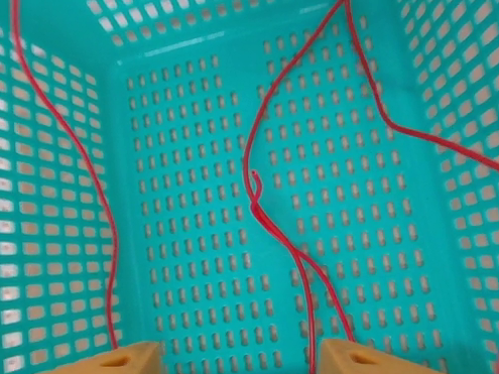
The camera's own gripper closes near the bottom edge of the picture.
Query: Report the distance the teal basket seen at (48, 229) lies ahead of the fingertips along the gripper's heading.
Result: 11.5 centimetres
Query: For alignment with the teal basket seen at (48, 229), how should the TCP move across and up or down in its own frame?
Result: left by 10.3 centimetres / down by 2.9 centimetres
